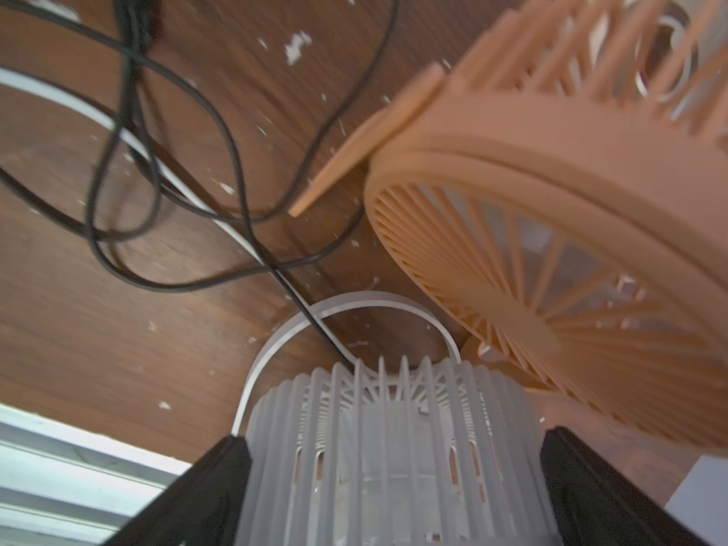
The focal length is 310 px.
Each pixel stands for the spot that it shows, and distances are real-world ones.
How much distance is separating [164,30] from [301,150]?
65 mm

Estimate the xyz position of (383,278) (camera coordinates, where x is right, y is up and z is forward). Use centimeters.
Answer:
(1.2, -0.3, 17.8)

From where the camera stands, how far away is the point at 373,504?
77mm

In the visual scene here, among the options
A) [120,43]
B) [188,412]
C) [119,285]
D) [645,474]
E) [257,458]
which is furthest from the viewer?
[645,474]

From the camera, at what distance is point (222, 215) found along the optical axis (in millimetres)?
147

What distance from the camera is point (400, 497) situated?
0.08m

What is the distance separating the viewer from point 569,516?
0.08m

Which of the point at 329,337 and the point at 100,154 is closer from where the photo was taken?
the point at 100,154

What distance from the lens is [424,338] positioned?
0.648 feet

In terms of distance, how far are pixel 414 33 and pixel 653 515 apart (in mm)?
183

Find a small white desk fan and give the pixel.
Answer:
(388, 426)

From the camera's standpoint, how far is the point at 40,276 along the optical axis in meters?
0.14

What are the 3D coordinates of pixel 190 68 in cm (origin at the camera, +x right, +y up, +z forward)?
(-7.2, 7.9, 13.1)

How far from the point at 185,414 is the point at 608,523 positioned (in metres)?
0.18

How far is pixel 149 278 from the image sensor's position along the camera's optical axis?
0.15 m

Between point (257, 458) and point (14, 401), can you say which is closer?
point (257, 458)

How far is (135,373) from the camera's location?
15.5 cm

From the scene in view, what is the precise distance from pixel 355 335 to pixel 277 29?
146 millimetres
